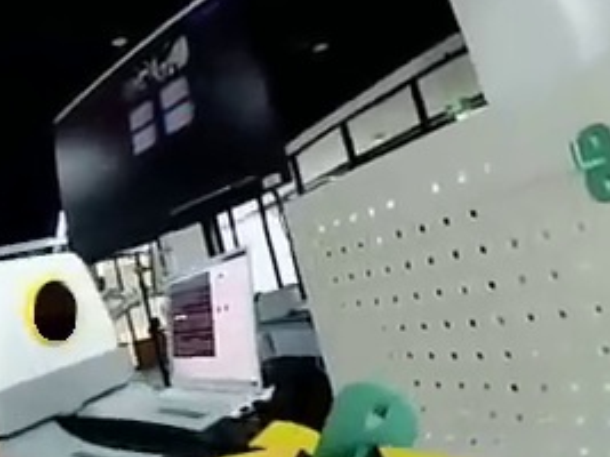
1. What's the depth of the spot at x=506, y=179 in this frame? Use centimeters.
29.4 cm
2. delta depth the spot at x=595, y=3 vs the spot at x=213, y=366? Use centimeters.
136.3 cm
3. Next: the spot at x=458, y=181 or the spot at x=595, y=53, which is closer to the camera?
the spot at x=458, y=181
